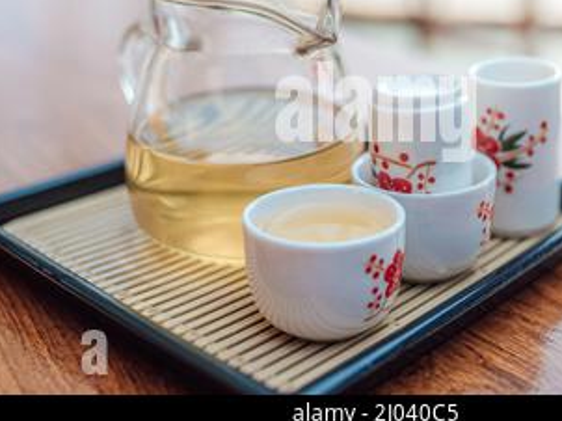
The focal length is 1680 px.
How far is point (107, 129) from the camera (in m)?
0.79
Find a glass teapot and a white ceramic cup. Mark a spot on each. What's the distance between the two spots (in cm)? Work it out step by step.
Glass teapot: at (231, 97), depth ~ 67.9 cm
White ceramic cup: at (520, 138), depth ~ 64.4 cm
Offset across the image ~ 11.5 cm
Depth offset = 67.9 - 64.4 = 3.5 cm
Straight-line distance = sqrt(offset across the image**2 + depth offset**2) = sqrt(11.5**2 + 3.5**2) = 12.0 cm
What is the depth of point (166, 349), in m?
0.57
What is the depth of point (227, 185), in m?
0.62
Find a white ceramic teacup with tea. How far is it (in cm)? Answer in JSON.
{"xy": [324, 258], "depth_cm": 55.5}
